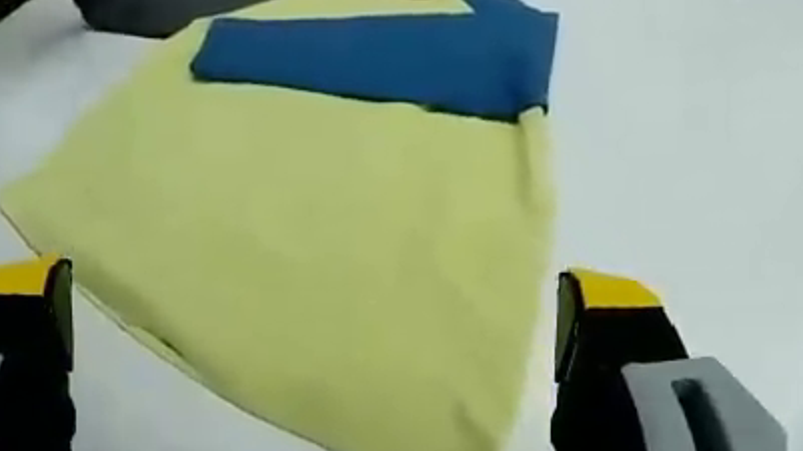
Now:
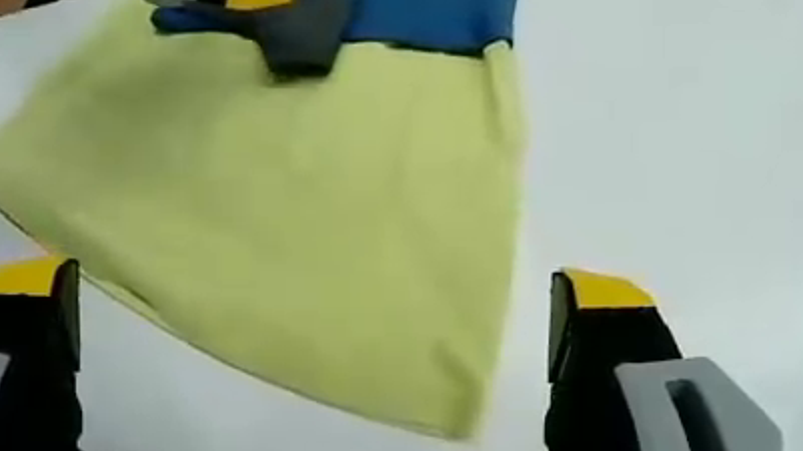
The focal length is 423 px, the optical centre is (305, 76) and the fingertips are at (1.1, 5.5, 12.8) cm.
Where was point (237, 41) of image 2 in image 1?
[273, 93]
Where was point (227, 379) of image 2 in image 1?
[248, 427]
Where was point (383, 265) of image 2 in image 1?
[409, 327]
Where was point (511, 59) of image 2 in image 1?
[545, 125]
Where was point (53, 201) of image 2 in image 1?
[86, 244]
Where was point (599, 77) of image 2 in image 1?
[629, 141]
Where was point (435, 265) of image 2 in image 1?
[458, 328]
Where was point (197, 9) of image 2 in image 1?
[234, 58]
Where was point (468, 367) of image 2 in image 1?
[486, 425]
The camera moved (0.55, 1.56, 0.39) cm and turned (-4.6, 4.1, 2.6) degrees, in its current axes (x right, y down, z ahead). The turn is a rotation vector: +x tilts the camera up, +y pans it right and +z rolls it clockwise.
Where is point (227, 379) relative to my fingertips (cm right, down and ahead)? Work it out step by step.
Same point in image 1: (248, 427)
Lens distortion: too large to triangulate
Depth by eye ~ 14.8 cm
Right of the camera ~ -3.4 cm
Down from the camera ~ 13.3 cm
Offset = (right, down, depth) - fingertips = (-3.4, 13.3, 14.8) - (1.1, 5.5, 12.8) = (-4.5, 7.8, 2.0) cm
If I closed now, would that point be between the fingertips? no
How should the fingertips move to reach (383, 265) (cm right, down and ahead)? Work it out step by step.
Same point in image 1: (409, 327)
Lens distortion: too large to triangulate
Depth by eye ~ 18.0 cm
Right of the camera ~ 3.6 cm
Down from the camera ~ 8.8 cm
Offset = (right, down, depth) - fingertips = (3.6, 8.8, 18.0) - (1.1, 5.5, 12.8) = (2.5, 3.3, 5.2) cm
If I closed now, would that point be between the fingertips? no
